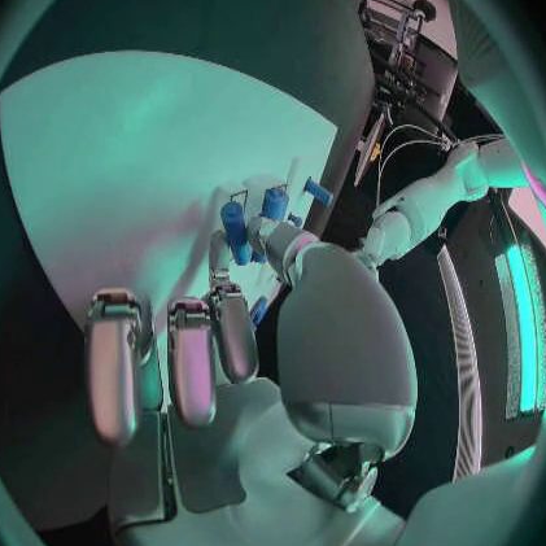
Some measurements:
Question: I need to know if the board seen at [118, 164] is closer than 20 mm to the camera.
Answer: no

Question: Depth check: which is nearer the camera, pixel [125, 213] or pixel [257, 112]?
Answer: pixel [125, 213]

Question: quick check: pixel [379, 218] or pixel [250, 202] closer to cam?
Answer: pixel [250, 202]

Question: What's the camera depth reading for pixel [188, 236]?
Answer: 115 mm

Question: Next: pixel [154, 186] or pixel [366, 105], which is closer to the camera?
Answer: pixel [154, 186]

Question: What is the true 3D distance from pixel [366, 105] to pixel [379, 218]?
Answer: 323 mm

